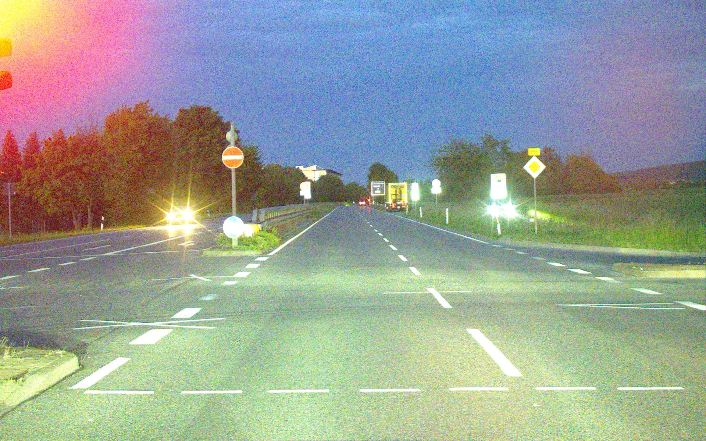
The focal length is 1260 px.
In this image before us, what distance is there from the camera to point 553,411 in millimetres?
9032

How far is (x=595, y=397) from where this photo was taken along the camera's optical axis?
973 centimetres

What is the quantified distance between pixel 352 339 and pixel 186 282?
33.4 feet

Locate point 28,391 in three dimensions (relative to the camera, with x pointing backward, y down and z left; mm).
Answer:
(-9546, 1319, 2440)

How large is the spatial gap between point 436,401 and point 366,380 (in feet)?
4.25

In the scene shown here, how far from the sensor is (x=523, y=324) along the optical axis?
15.5 m

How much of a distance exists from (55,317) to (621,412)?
31.8 ft

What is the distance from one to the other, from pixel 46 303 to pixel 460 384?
10326 millimetres

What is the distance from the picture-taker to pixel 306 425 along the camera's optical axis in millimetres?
8579

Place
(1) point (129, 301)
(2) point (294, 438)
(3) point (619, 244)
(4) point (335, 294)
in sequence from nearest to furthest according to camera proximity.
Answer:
(2) point (294, 438) < (1) point (129, 301) < (4) point (335, 294) < (3) point (619, 244)

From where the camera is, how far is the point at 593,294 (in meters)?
20.7

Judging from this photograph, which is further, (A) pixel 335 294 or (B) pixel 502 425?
(A) pixel 335 294

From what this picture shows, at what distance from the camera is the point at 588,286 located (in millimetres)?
22633

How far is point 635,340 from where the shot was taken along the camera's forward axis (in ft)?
45.9

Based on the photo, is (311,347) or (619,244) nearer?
(311,347)

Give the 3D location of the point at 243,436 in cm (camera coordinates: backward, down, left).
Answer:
(-810, 141, 69)

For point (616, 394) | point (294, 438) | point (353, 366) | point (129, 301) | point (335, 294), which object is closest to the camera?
point (294, 438)

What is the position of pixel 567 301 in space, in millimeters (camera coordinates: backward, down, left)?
(-19166, 1287, -3302)

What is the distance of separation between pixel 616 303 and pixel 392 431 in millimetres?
11396

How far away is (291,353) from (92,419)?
4077mm

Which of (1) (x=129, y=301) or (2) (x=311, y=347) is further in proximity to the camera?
(1) (x=129, y=301)

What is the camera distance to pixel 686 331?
15.0 m

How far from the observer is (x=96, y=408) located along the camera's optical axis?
9277 mm
